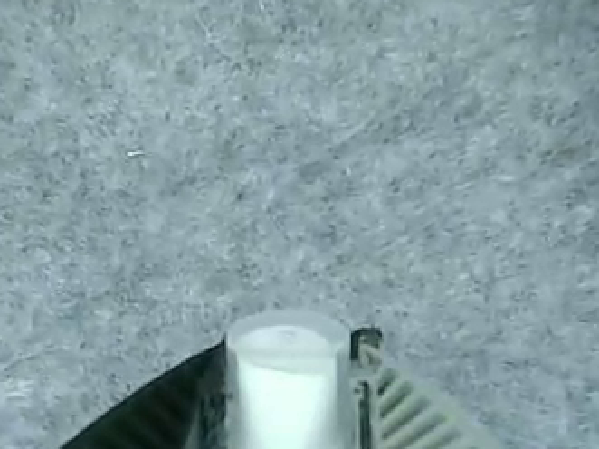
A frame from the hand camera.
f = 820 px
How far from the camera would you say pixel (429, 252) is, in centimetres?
16.8

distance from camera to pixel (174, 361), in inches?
7.1

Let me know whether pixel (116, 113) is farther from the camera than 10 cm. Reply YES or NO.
YES.

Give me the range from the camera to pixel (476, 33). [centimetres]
15.3

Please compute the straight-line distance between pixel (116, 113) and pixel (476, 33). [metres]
0.071

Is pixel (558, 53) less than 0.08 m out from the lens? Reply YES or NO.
NO.

